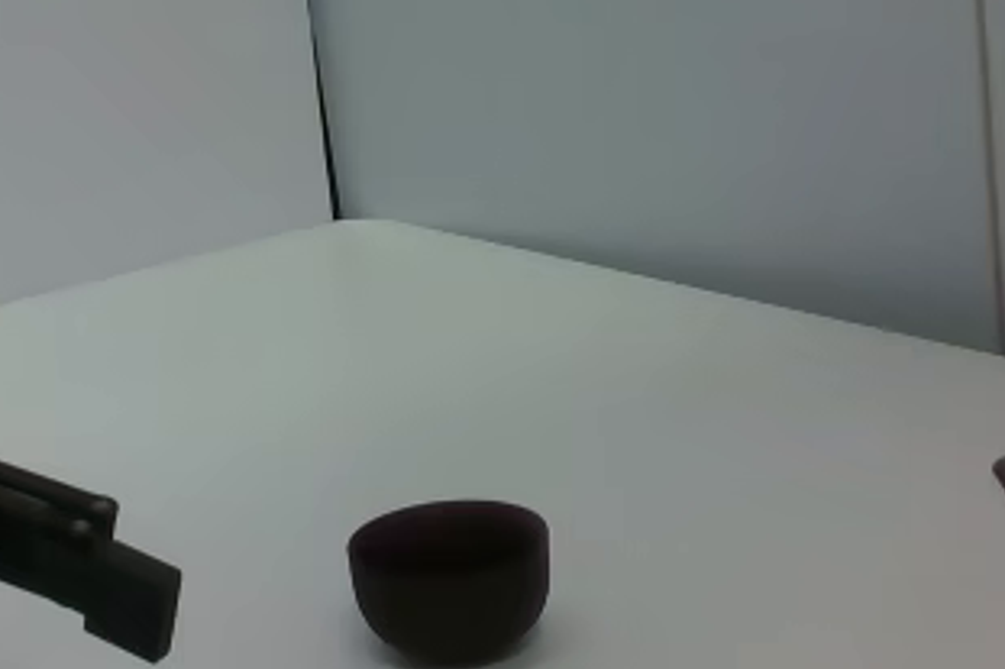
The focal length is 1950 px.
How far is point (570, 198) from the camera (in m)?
0.88
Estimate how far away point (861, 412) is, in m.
0.64
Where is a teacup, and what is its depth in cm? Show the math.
Pixel: (454, 583)
Edges: (353, 584), (547, 584)
Size in pixels = 547 - 353 = 194 px
Real size ≈ 4.8 cm
Depth = focal length × real size / size in pixels = 1950 × 4.8 / 194 = 48.2 cm
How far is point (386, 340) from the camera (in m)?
0.78
